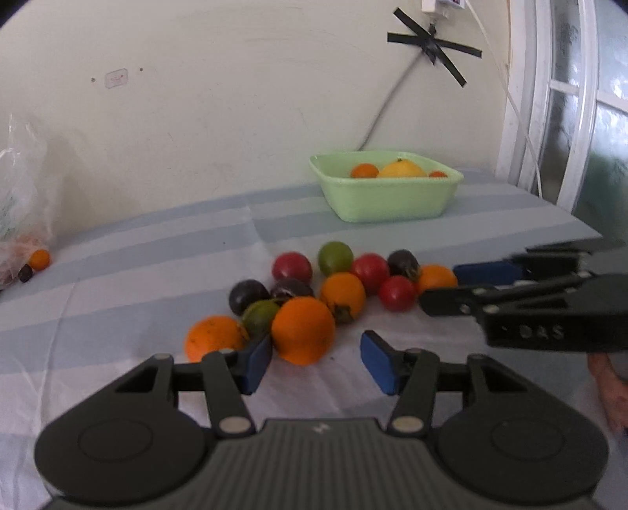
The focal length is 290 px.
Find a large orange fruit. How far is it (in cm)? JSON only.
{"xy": [303, 330], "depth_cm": 14.2}
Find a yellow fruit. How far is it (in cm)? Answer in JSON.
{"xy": [402, 169], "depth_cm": 31.2}
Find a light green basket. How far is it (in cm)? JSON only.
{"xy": [389, 200], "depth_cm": 30.4}
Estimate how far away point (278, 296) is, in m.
0.189
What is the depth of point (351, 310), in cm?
18.4
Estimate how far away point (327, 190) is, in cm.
31.1
